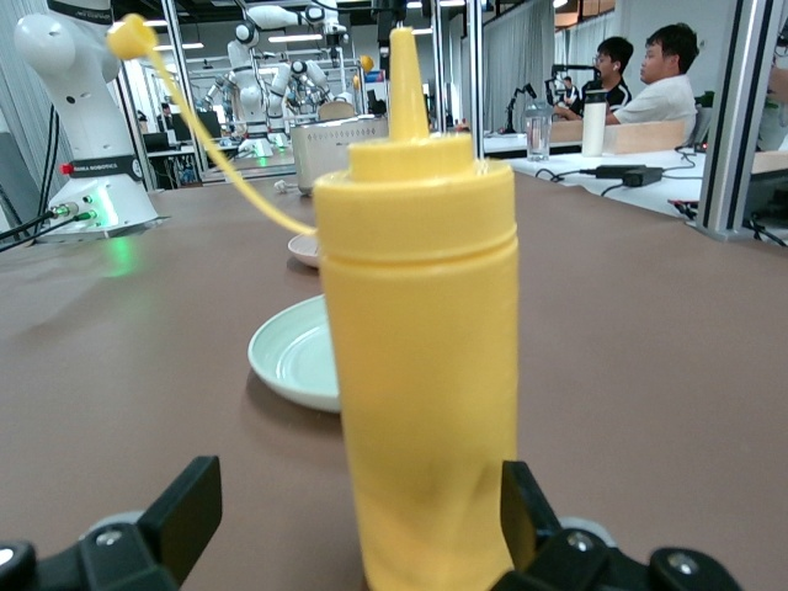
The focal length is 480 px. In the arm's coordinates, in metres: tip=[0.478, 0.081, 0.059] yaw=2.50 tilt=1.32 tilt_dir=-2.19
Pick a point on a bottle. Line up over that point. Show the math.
Bottle: pixel (419, 356)
Spot straight below the gripper: (365, 470)
Error right in the picture ≈ 0.021 m
Error up in the picture ≈ -0.020 m, ignoring height (the point only appears above the landing spot because of the viewpoint)
Picture right, in the arm's axes = (cos(yaw), sin(yaw)) = (cos(2.50), sin(2.50)) = (-0.801, 0.598)
Picture up, in the arm's axes = (-sin(yaw), cos(yaw)) = (-0.598, -0.801)
Move = error right × picture right + error up × picture up = 0.021 × (-0.801, 0.598) + (-0.020) × (-0.598, -0.801) = (-0.005, 0.029) m
New position = tip + move = (0.478, 0.081) + (-0.005, 0.029) = (0.473, 0.110) m
Length of the move = √((-0.005)² + 0.029²) = 0.029 m
Lined up already (within 0.02 m)? 0.029 ≥ 0.02, so no
